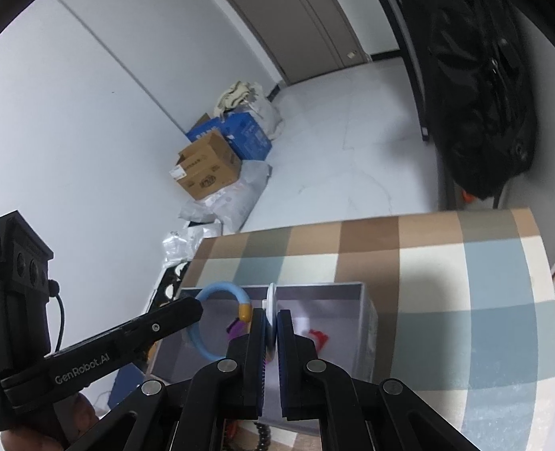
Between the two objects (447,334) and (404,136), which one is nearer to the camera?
(447,334)

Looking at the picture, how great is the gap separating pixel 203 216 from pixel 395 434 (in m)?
1.170

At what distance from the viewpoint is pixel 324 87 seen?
5.854 feet

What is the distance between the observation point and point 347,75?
5.829 ft

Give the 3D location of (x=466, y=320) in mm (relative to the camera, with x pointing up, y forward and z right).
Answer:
(-68, 139, 148)

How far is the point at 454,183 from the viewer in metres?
0.666

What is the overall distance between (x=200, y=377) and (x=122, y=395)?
3.300 feet

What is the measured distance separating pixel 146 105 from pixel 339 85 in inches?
55.22

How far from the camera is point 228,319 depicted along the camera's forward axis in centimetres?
24.3

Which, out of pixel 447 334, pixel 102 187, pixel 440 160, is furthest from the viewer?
pixel 102 187

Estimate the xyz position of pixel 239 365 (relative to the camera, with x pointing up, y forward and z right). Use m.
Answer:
(-0.047, 0.073, -0.013)

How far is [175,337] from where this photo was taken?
0.213 metres

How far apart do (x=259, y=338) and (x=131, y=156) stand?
3.852 ft

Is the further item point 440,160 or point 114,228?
point 114,228

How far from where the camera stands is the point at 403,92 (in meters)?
1.208

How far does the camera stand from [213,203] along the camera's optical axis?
3.636 ft

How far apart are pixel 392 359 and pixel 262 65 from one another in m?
2.567

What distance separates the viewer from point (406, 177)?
0.819 meters

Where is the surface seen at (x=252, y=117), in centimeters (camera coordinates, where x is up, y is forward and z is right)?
(62.6, 132.1, -13.9)

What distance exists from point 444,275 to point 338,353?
0.113 m

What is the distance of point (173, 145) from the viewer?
119.0cm

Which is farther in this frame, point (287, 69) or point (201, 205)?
point (287, 69)

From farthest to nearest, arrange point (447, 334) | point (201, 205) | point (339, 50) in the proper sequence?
1. point (339, 50)
2. point (201, 205)
3. point (447, 334)
